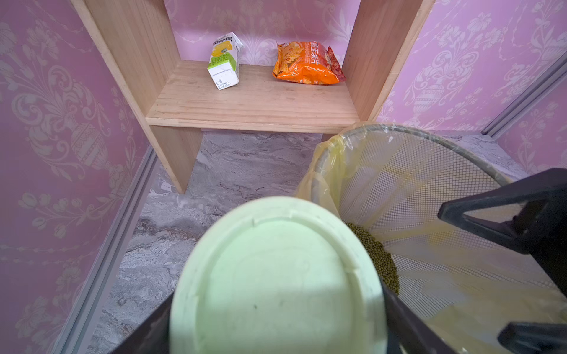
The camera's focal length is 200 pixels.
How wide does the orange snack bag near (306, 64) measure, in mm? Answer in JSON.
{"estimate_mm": 84}
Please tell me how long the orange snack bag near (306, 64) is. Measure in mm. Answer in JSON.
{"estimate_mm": 138}
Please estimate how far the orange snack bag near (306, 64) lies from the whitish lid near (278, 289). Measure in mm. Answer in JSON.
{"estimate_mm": 396}
